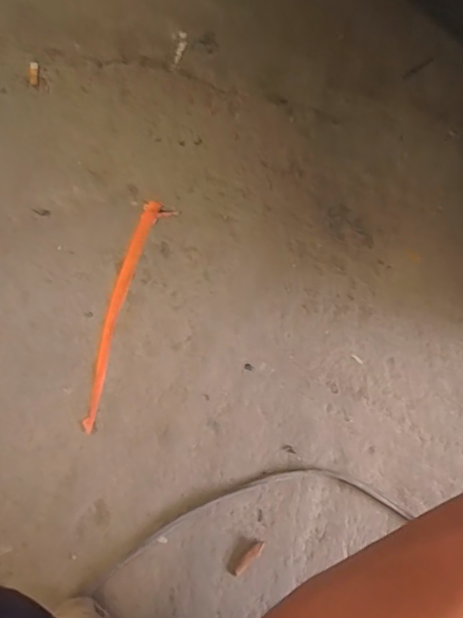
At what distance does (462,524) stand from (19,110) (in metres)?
0.772

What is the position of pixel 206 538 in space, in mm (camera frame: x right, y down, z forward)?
(-32, 295, 576)

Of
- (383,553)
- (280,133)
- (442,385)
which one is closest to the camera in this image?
(383,553)

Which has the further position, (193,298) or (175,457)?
(193,298)

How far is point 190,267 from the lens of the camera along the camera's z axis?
671 millimetres

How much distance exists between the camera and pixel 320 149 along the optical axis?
723 millimetres

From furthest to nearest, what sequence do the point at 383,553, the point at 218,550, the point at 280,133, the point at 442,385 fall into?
1. the point at 280,133
2. the point at 442,385
3. the point at 218,550
4. the point at 383,553

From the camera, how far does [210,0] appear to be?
75.1 cm

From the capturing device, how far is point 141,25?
2.475 ft

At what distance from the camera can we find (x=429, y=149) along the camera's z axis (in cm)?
72.5

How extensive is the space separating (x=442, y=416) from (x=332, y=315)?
20.5 centimetres

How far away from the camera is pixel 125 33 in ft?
2.463

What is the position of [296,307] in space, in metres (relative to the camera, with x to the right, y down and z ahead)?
(0.089, 0.000, 0.658)

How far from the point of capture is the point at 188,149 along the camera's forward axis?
722mm

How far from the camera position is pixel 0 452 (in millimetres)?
604

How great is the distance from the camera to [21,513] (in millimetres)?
585

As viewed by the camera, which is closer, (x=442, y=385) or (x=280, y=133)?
(x=442, y=385)

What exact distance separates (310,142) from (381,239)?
0.178 meters

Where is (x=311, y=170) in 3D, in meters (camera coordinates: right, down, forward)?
(0.116, -0.198, 0.717)

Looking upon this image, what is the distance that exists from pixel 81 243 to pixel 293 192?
314 millimetres

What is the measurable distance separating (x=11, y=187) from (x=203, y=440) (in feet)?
1.526

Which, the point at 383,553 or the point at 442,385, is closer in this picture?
the point at 383,553

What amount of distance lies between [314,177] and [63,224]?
14.54 inches
